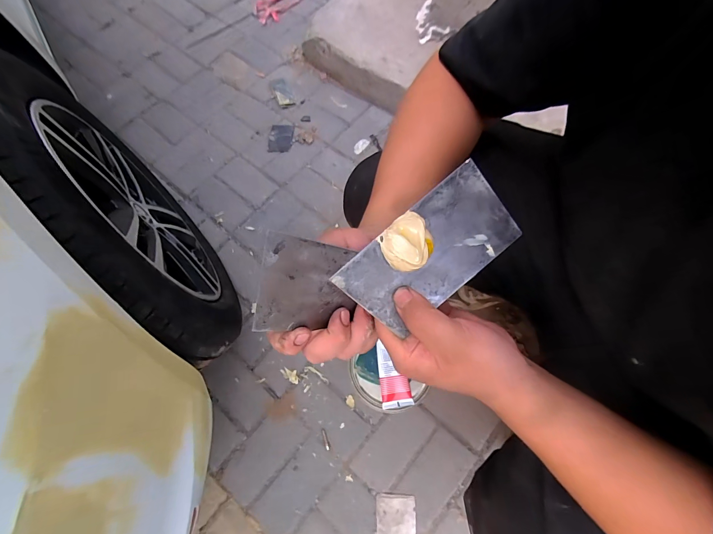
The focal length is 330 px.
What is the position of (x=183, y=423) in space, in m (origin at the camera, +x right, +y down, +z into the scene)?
(-0.183, 0.166, 0.346)

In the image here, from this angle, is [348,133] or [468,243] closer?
[468,243]

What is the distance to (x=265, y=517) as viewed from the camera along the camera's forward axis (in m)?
0.65

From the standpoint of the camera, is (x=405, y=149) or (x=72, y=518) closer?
(x=72, y=518)

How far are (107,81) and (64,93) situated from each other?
28.62 inches

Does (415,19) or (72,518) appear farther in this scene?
(415,19)

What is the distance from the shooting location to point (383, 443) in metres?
0.69

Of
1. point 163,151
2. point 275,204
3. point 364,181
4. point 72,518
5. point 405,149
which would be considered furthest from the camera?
point 163,151

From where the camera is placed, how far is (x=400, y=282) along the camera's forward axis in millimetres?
252

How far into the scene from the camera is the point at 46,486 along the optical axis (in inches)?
7.74

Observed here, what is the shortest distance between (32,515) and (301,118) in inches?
40.99

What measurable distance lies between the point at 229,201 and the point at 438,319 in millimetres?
831

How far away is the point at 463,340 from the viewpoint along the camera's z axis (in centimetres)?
22.2

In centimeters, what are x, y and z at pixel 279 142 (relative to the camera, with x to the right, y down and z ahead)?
(-23.4, -37.6, 98.7)

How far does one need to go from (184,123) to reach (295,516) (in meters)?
1.14

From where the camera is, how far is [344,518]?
2.142ft

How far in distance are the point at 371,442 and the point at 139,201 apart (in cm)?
67.2

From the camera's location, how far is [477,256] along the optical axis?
0.26 m

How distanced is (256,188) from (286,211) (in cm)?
11.7

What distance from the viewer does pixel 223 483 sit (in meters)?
0.68

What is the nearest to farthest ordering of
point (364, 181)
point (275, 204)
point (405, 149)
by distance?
point (405, 149) < point (364, 181) < point (275, 204)

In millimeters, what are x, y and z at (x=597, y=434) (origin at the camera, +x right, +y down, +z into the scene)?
(180, 125, 244)

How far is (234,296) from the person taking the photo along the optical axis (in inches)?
28.42
